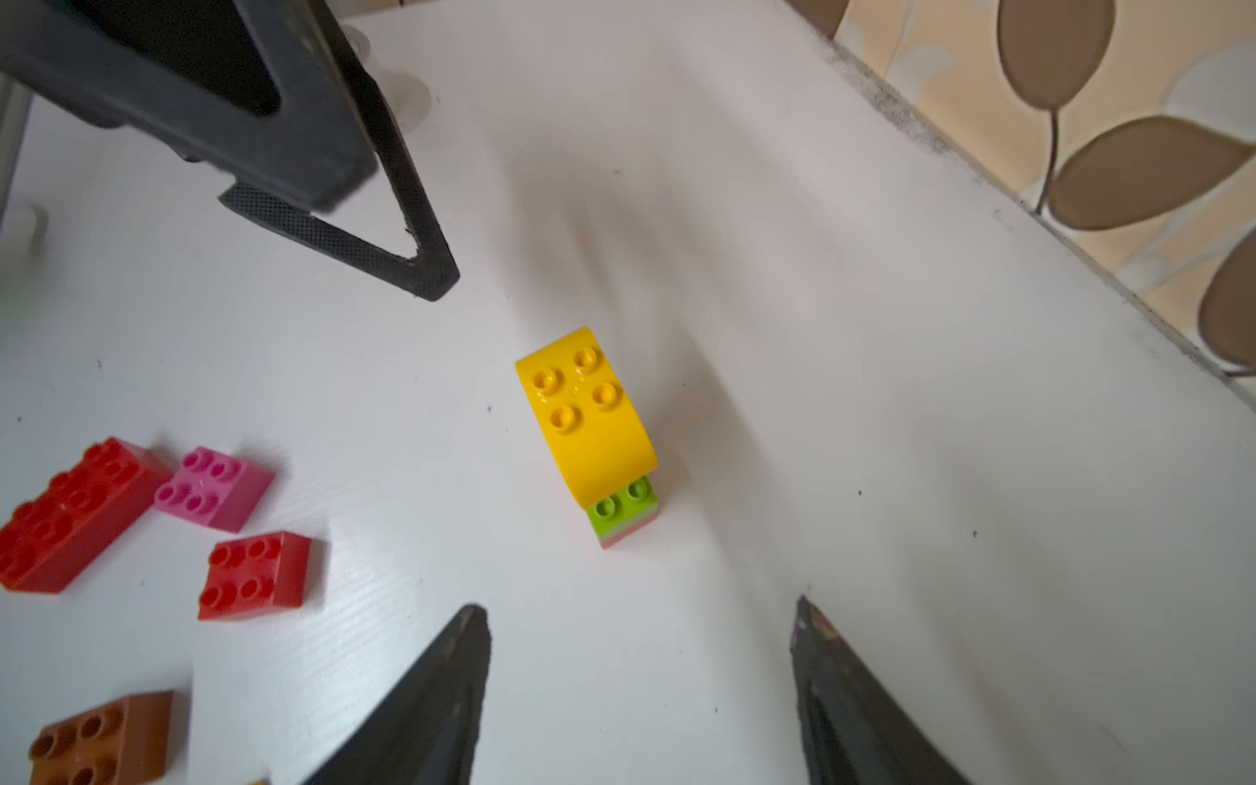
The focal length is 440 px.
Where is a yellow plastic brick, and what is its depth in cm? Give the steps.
Position in the image: (582, 407)
Opposite edges: (550, 345), (621, 488)
Size in the image = sqrt((621 - 550)**2 + (488 - 345)**2) = 160 px
Real size ~ 5.8 cm
Depth = focal length * real size / size in the image = 440 * 5.8 / 160 = 15.9 cm
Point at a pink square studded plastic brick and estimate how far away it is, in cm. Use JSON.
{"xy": [216, 488], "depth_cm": 22.0}
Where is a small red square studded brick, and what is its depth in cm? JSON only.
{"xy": [255, 581], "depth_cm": 20.4}
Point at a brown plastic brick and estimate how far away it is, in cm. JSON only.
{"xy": [115, 729], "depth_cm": 18.1}
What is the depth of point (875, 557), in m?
0.226
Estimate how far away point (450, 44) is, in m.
0.423
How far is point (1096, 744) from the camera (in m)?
0.194
